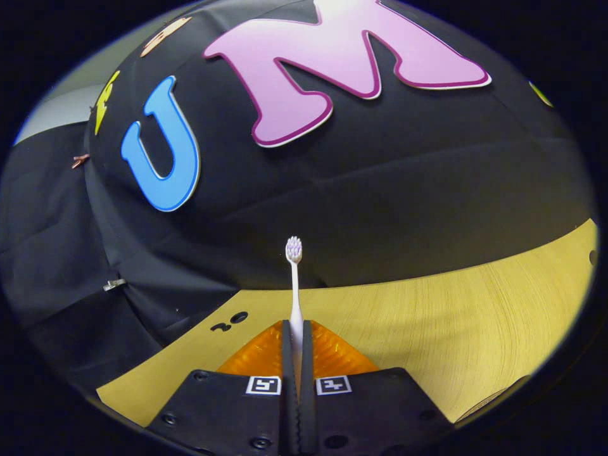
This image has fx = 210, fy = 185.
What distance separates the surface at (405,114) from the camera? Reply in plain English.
The distance from the camera to the surface at (405,114) is 19.1 cm.

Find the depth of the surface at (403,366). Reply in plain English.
Along the camera's viewing axis, the surface at (403,366) is 17.7 cm out.

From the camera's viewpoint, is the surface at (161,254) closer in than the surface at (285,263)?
nope

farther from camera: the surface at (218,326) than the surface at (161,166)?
yep

